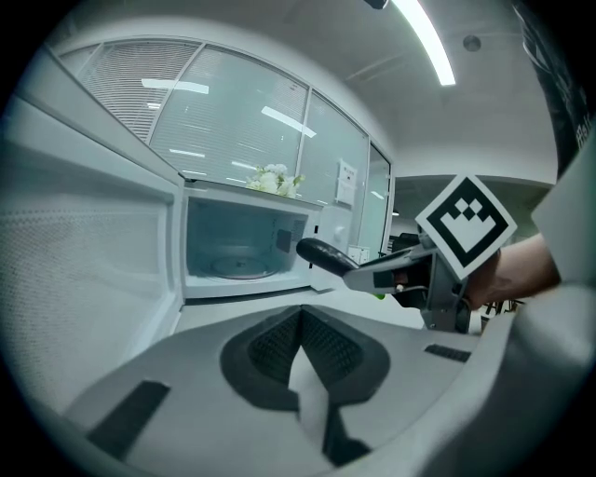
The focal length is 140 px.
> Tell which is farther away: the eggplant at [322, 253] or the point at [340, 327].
The eggplant at [322, 253]
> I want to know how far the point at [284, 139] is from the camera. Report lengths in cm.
About 98.8 centimeters
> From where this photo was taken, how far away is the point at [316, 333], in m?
About 0.086 meters
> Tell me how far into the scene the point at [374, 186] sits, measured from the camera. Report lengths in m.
About 1.947 meters
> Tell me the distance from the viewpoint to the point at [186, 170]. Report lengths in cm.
About 67.1 centimeters
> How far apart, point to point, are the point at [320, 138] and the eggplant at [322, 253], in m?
About 1.395 meters
